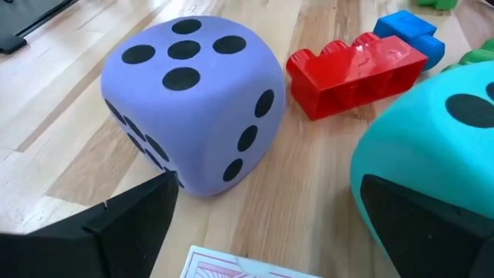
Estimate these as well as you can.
If I crop a thin strip at a time from the left side, which of the blue brick located at (408, 31) or the purple die located at (193, 100) stays in the picture longer? Answer: the blue brick
With left and right reversed by mistake, which of the purple die located at (193, 100) or the red brick located at (356, 69) would be picked as 'the one on the left'? Answer: the red brick
To move the blue brick located at (408, 31) toward the frame edge it is already nearest, should the wrist yaw right or left? Answer: left
If you crop this photo from the bottom edge upward, is the red brick located at (356, 69) the last of the two to be cut away, compared with the teal die located at (432, 147)? Answer: yes
Would the centre of the photo get closer to the red brick located at (356, 69) if the red brick located at (356, 69) were nudged slightly rightward? Answer: no
Splitting the image down the middle, would the left piece hold more or less of the teal die located at (432, 147) than the right piece? Answer: less
